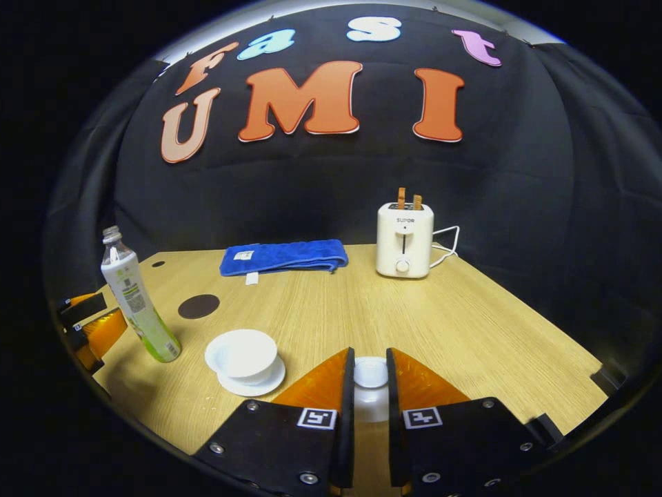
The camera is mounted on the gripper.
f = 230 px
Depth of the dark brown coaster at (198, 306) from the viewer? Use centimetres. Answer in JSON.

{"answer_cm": 40.5}

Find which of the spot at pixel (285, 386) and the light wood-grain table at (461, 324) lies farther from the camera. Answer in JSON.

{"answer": "light wood-grain table at (461, 324)"}

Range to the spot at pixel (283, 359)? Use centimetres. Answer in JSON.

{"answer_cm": 26.3}

